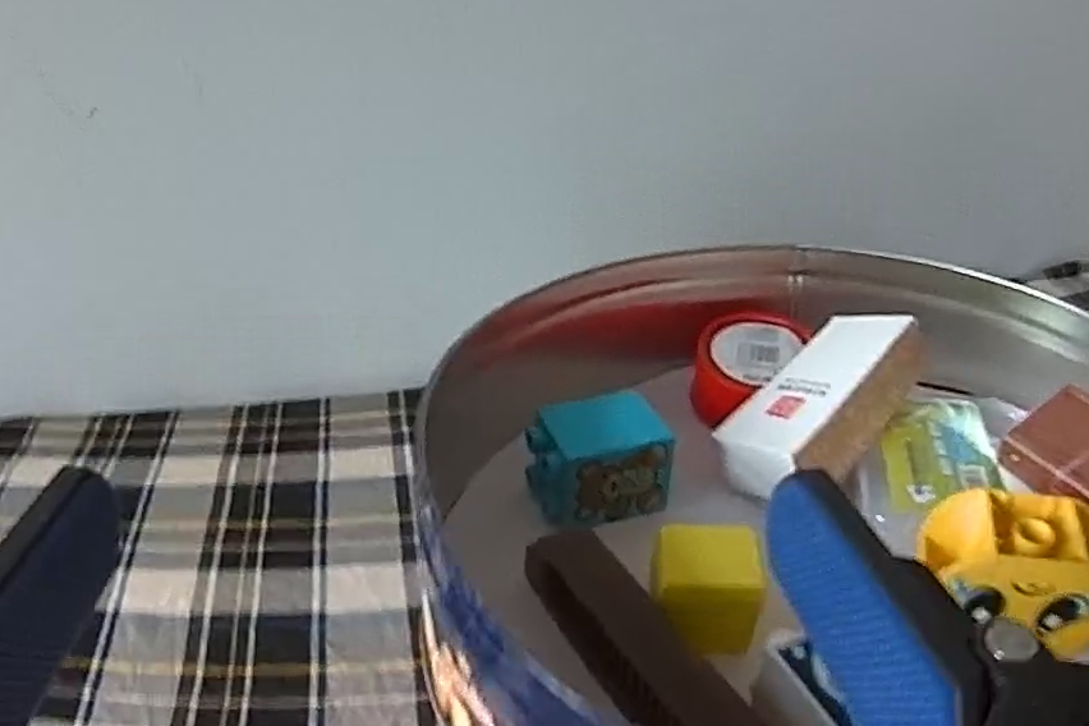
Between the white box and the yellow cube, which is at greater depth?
The farther one is the white box.
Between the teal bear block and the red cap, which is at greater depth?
The farther one is the red cap.
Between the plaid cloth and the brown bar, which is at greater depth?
The farther one is the plaid cloth.
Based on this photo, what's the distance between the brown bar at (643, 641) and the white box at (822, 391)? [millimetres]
It comes to 114 mm.
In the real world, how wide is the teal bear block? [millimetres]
Looks like 49 mm.
